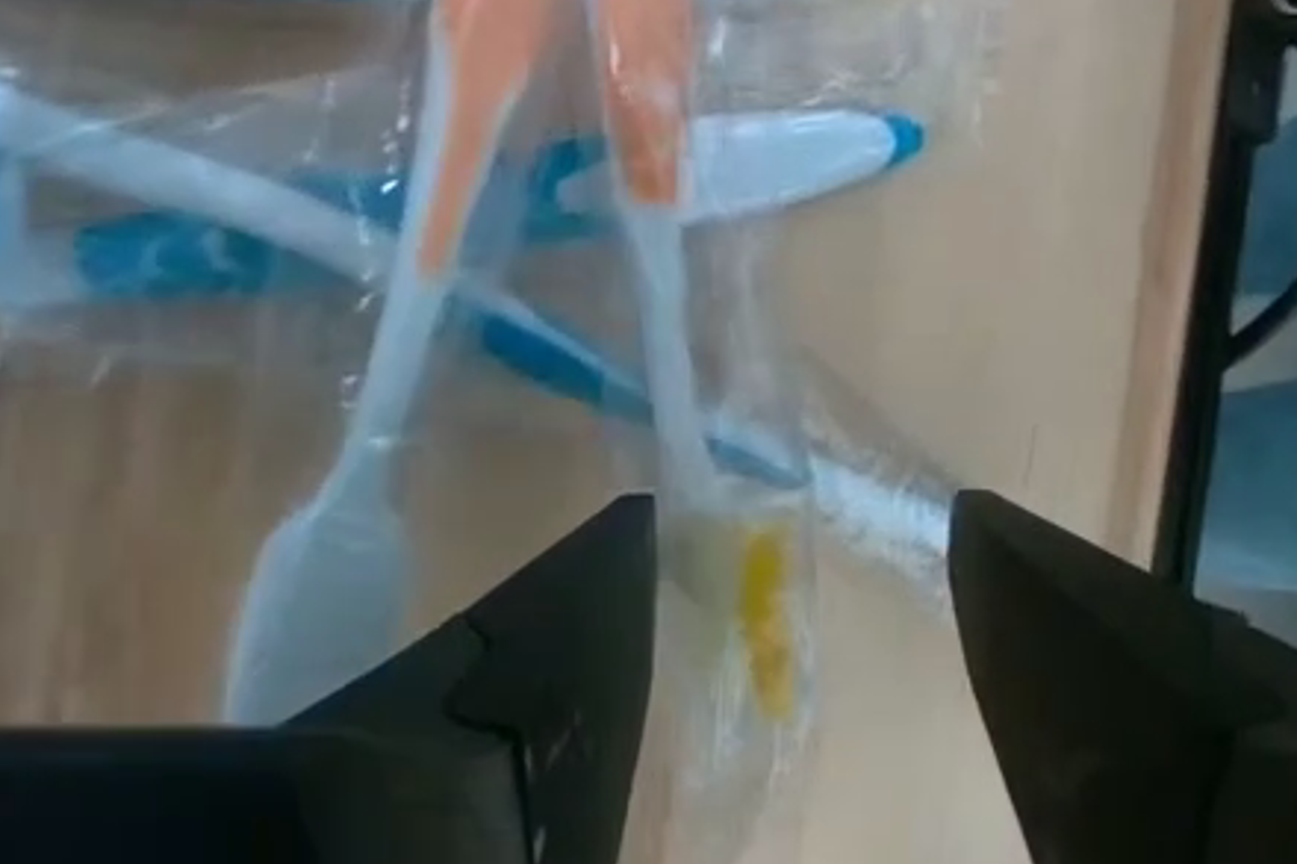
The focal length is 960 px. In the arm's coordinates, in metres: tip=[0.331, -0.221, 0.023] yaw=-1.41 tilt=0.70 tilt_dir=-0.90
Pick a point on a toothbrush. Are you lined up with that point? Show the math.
Toothbrush: at (325, 594)
Spot straight below the gripper: (686, 500)
Error right in the picture ≈ -0.048 m
Error up in the picture ≈ -0.004 m
Picture right, in the arm's axes = (cos(yaw), sin(yaw)) = (cos(-1.41), sin(-1.41)) = (0.160, -0.987)
Picture up, in the arm's axes = (-sin(yaw), cos(yaw)) = (0.987, 0.160)
Move = error right × picture right + error up × picture up = -0.048 × (0.160, -0.987) + (-0.004) × (0.987, 0.160) = (-0.012, 0.047) m
New position = tip + move = (0.331, -0.221) + (-0.012, 0.047) = (0.319, -0.174) m
Length of the move = √((-0.012)² + 0.047²) = 0.049 m
Lined up (within 0.02 m)? 0.049 ≥ 0.02, so no
